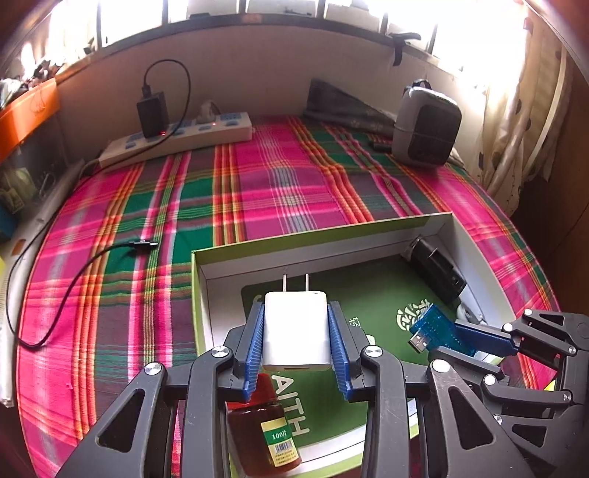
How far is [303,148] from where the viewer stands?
12.06 inches

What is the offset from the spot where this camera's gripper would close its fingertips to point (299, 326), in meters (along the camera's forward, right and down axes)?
(-0.025, 0.003, 0.002)

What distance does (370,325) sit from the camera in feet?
0.496

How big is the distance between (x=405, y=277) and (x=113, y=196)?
0.342 m

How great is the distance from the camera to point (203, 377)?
0.062 m

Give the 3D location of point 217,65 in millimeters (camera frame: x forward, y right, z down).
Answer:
(279, -132, -319)

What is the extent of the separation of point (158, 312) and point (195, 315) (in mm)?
57

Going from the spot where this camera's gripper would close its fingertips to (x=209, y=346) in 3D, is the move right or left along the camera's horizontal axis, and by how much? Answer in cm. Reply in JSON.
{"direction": "left", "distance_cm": 5.1}

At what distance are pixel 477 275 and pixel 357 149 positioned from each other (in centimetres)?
25.6

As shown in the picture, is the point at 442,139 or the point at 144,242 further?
the point at 442,139

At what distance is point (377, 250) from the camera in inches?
7.42

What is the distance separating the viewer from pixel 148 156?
0.880 feet

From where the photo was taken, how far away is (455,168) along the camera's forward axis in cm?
36.2

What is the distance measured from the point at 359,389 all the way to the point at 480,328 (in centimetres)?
11.0

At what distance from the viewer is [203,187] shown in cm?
23.0

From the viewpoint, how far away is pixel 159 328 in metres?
0.135

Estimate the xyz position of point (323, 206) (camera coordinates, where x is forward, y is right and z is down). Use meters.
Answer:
(0.228, 0.030, -0.044)

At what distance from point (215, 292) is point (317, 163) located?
21.1cm

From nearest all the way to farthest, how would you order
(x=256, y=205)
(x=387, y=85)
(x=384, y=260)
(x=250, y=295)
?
(x=250, y=295), (x=384, y=260), (x=256, y=205), (x=387, y=85)

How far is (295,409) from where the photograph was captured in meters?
0.113

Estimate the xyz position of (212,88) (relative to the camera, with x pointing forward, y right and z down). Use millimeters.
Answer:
(310, -145, -287)

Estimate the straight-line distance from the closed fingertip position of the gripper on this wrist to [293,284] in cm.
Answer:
3.8

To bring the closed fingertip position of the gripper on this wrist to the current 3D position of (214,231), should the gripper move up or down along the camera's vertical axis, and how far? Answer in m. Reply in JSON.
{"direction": "up", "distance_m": 0.051}

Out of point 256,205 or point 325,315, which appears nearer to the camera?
point 325,315

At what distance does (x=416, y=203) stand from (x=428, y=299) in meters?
0.140

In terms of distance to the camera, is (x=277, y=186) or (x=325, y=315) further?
(x=277, y=186)

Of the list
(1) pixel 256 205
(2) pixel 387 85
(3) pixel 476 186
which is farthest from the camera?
(2) pixel 387 85
